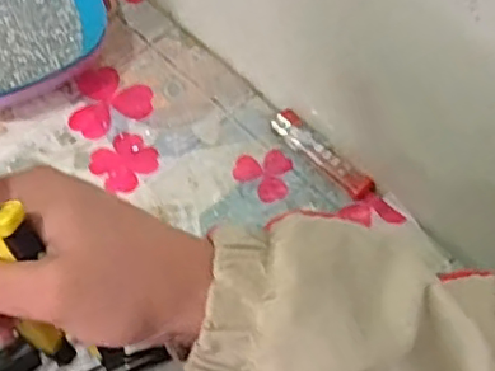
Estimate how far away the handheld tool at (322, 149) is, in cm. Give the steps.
Opposite edges: (274, 114), (368, 196)
True size across the line of sight ≈ 9.0 cm
Size in pixels = sqrt((368 - 274)^2 + (196 - 114)^2) = 125 px
Focal length ≈ 730 px
Depth = focal length * true size / size in pixels = 730 * 9.0 / 125 = 52.6 cm
